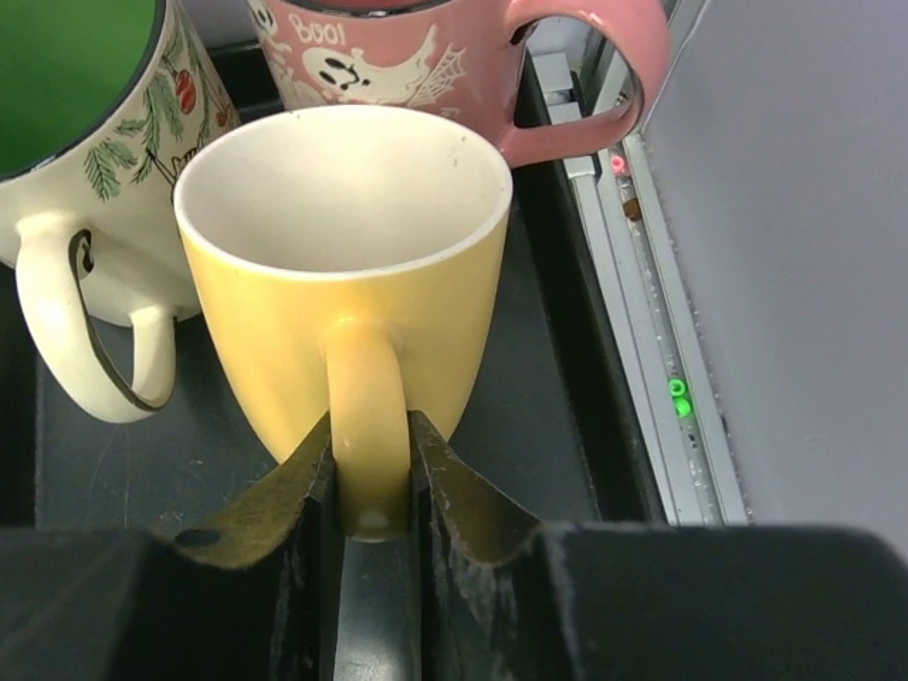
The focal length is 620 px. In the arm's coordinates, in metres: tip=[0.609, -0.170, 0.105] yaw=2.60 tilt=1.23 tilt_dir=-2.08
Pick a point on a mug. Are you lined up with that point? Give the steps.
Mug: pixel (341, 205)
Going straight down, the gripper lands at: (375, 422)
Error right in the image ≈ -0.012 m
Error up in the image ≈ 0.072 m
Image right, in the arm's axes = (cos(yaw), sin(yaw)) = (cos(2.60), sin(2.60)) = (-0.857, 0.516)
Image up, in the arm's axes = (-sin(yaw), cos(yaw)) = (-0.516, -0.857)
Move = error right · image right + error up · image up = -0.012 · (-0.857, 0.516) + 0.072 · (-0.516, -0.857) = (-0.027, -0.068) m
New position = tip + move = (0.609, -0.170) + (-0.027, -0.068) = (0.582, -0.238) m
Length of the move = √((-0.027)² + (-0.068)²) = 0.073 m
Lined up (within 0.02 m)? 0.073 ≥ 0.02, so no
